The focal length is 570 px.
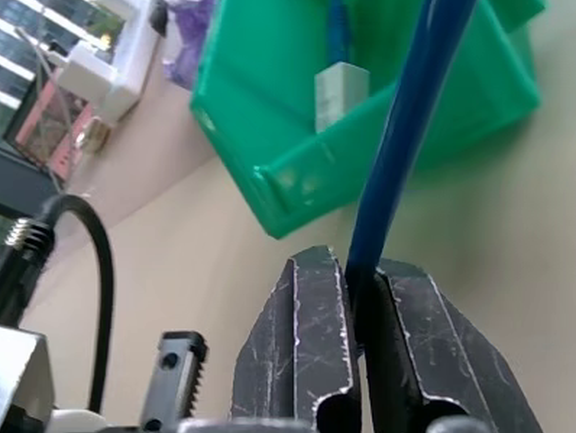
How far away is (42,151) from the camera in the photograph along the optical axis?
0.953 m

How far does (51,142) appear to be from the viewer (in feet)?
3.056

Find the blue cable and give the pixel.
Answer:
(424, 86)

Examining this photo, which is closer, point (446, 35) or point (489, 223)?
point (446, 35)

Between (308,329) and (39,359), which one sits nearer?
(308,329)

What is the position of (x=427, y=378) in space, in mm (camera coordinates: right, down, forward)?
(16, 19, 65)

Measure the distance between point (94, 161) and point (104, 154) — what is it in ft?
0.100

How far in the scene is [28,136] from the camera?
36.96 inches

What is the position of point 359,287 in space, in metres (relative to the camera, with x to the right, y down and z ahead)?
(0.011, 0.011, 0.091)

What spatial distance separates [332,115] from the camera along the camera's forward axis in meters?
0.259

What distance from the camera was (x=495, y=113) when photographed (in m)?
0.174

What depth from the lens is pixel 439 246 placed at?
20.5 cm

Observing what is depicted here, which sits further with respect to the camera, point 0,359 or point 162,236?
point 162,236

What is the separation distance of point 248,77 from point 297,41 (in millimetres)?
43

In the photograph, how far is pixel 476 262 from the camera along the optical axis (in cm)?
18.8

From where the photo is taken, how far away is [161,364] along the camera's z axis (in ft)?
0.542

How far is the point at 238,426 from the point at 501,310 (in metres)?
0.140
